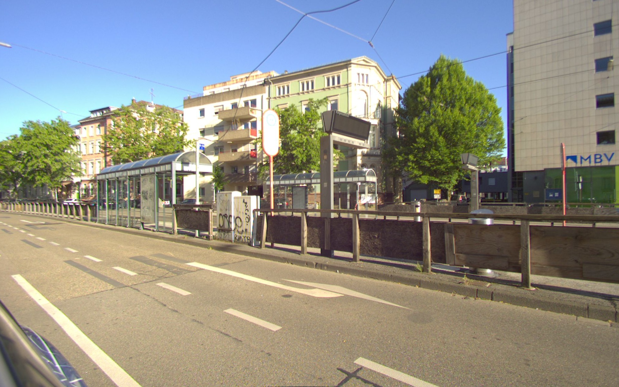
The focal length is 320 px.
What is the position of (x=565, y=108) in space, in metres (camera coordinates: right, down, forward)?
(25.20, -7.86, 31.07)

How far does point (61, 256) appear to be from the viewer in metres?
8.16

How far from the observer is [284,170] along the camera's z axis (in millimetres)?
39566

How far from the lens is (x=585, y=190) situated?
1057 inches

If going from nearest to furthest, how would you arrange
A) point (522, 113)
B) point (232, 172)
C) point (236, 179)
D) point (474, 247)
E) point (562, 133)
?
point (474, 247) → point (562, 133) → point (522, 113) → point (236, 179) → point (232, 172)

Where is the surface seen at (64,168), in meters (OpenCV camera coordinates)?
(-40.55, -3.90, 54.26)

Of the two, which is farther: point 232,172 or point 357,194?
point 232,172

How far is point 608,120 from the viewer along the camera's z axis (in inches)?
1145

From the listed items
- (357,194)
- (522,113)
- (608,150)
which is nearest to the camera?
(357,194)

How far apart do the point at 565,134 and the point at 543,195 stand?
6.03m

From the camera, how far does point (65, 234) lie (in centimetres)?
1324

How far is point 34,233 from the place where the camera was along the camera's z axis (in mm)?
13856

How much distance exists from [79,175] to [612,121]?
71.8m

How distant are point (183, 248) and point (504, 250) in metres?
7.89

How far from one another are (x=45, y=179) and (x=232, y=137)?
37.0 m

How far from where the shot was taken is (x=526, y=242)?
4.61 metres

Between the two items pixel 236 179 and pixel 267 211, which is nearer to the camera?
pixel 267 211

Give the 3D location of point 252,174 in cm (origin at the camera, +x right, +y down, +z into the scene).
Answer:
(-661, -218, 4081)

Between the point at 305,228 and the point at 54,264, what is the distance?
18.7ft

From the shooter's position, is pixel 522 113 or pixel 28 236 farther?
pixel 522 113

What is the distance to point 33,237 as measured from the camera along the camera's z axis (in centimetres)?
1240

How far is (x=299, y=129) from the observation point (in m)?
32.0

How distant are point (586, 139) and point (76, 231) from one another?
40.3m
